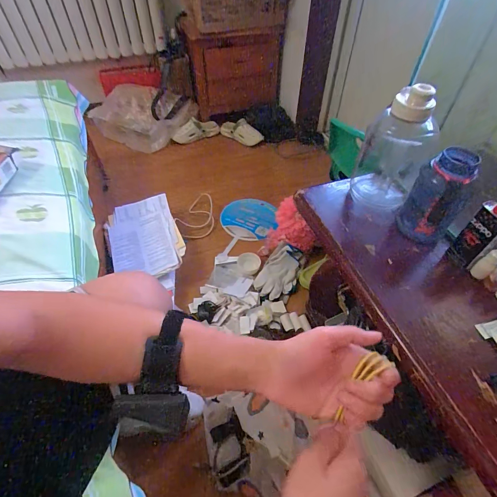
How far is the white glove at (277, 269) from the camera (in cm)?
111.8
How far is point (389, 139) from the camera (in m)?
0.55
